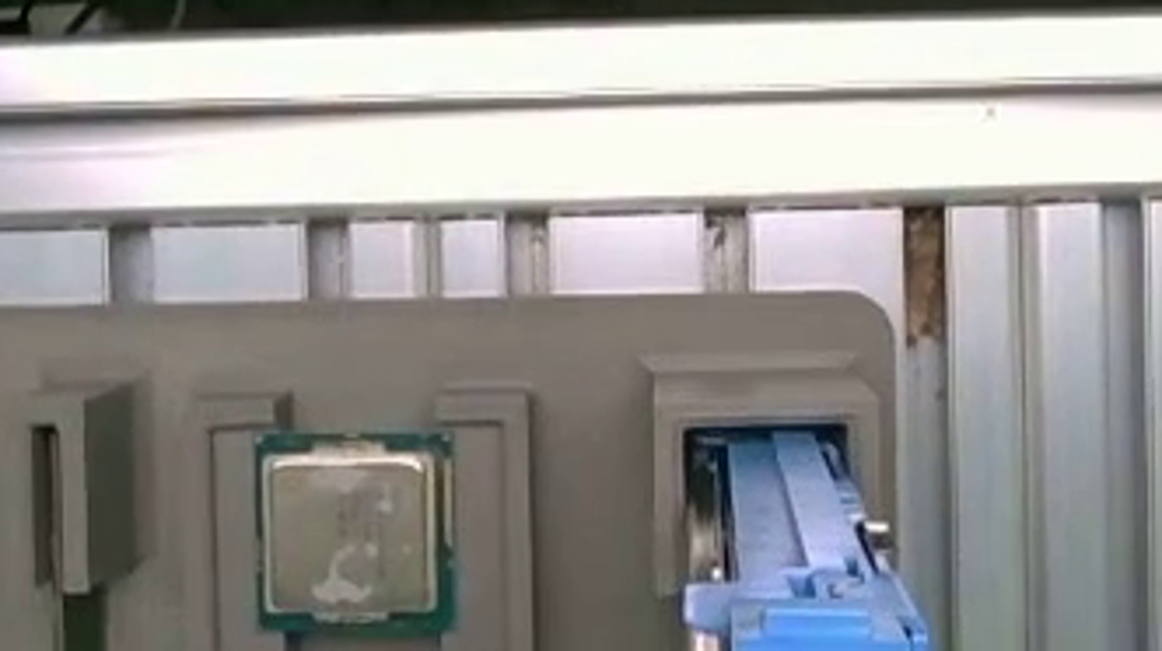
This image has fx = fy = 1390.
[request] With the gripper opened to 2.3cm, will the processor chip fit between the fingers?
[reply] nope
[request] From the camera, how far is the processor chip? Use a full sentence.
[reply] From the viewpoint of this photo, the processor chip is 26cm away.
